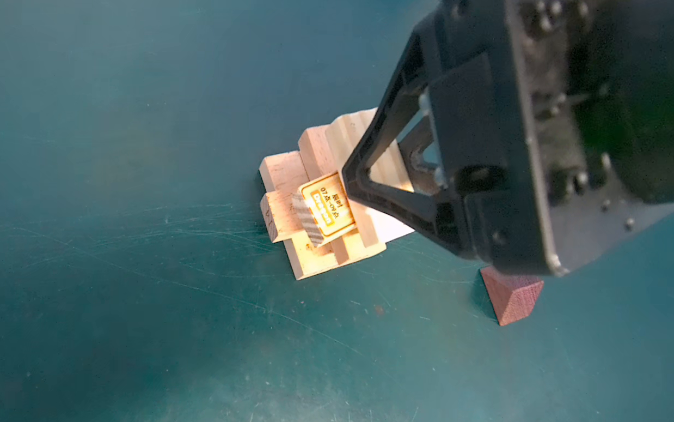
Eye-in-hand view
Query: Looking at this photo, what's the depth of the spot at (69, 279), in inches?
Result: It's roughly 6.6 in from the lens.
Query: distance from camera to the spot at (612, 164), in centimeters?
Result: The camera is 9.1 cm from the spot at (612, 164).
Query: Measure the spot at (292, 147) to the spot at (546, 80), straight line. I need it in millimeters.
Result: That's roughly 187 mm.
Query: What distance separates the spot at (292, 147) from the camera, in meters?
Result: The depth is 0.257 m.
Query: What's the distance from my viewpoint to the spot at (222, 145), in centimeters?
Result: It's about 23.5 cm away.
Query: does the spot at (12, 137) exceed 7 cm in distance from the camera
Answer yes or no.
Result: yes
